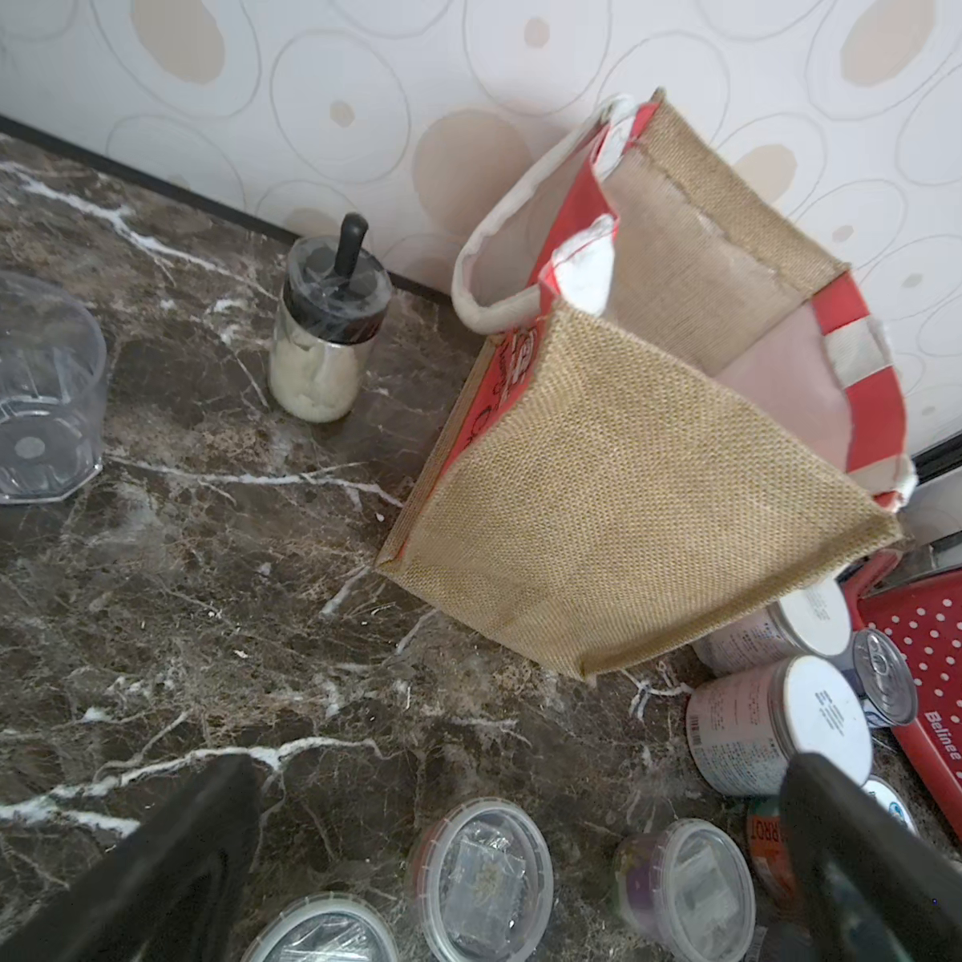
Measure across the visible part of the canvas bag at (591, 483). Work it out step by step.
True size ~ 34.2 cm
Edges: (462, 621), (816, 245)
Size in the image = sqrt((816 - 462)**2 + (621 - 245)**2) = 516 px
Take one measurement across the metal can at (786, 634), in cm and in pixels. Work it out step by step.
True size ~ 11.8 cm
Edges: (707, 664), (849, 611)
Size in the image = sqrt((849 - 707)**2 + (664 - 611)**2) = 152 px
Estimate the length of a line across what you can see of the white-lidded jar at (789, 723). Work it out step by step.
True size ~ 12.6 cm
Edges: (687, 736), (863, 715)
Size in the image = sqrt((863 - 687)**2 + (736 - 715)**2) = 177 px
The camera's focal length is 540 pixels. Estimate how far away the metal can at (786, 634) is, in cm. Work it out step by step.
Depth = focal length * true size / size in the image = 540 * 11.8 / 152 = 41.9 cm
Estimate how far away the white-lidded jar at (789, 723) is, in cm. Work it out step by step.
Depth = focal length * true size / size in the image = 540 * 12.6 / 177 = 38.4 cm
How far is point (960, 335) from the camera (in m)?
0.620
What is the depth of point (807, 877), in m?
0.087
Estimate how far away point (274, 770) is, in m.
0.297
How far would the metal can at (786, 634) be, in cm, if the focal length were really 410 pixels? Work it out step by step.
Depth = focal length * true size / size in the image = 410 * 11.8 / 152 = 31.8 cm
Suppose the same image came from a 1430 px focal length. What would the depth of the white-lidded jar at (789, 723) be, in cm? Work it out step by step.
Depth = focal length * true size / size in the image = 1430 * 12.6 / 177 = 101.8 cm
